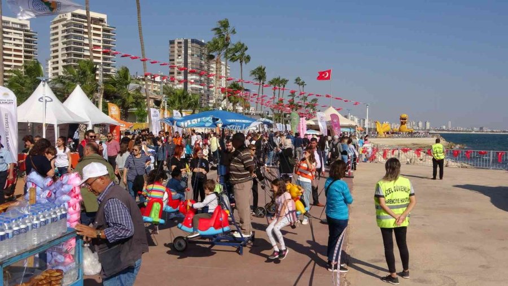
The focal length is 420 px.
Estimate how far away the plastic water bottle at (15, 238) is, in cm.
329.9
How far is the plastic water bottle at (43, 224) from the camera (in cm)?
360.4
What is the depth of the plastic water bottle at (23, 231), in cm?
338.3
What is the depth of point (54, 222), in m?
3.767
